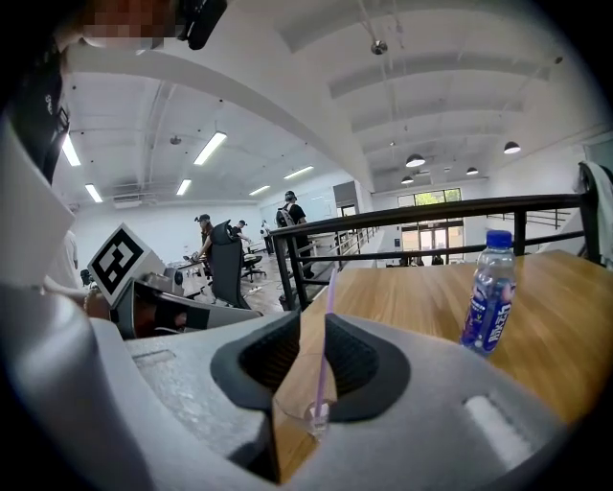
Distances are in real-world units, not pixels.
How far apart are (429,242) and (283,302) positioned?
7.62 meters

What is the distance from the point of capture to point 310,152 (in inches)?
179.69

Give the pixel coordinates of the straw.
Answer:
[322,369]

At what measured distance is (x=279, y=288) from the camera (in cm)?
299.9

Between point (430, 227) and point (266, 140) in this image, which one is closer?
point (266, 140)

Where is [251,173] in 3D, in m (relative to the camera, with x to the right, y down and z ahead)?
(-2.323, -2.760, 5.202)

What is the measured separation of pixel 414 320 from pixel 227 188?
7.22 meters

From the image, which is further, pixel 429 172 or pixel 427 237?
pixel 427 237

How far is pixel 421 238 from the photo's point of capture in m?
6.12

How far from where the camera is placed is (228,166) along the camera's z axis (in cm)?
426.1

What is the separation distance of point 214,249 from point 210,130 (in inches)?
130.51

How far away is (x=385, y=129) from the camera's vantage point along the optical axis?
332.5 centimetres

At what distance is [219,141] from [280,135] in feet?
6.32

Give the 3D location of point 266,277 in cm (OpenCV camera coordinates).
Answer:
(-115.9, 92.5, 373.2)

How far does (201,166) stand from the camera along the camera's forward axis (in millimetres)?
3714

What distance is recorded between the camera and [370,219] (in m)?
0.73

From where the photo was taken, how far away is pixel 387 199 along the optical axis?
626.9 cm
